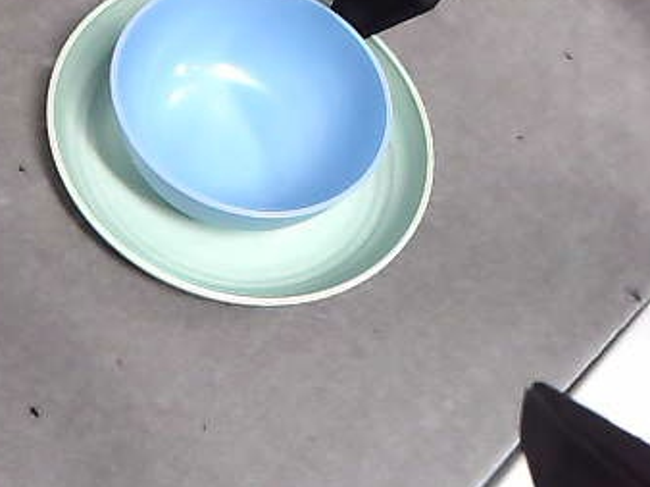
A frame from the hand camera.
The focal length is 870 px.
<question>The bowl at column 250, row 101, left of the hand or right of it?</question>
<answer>Right.</answer>
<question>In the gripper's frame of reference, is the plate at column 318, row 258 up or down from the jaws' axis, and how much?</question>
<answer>Down by 10.7 cm.</answer>
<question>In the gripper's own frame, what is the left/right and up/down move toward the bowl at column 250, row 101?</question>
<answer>Right by 2.5 cm, then down by 4.3 cm.</answer>
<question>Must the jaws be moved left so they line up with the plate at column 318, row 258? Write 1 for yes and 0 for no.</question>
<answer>0</answer>
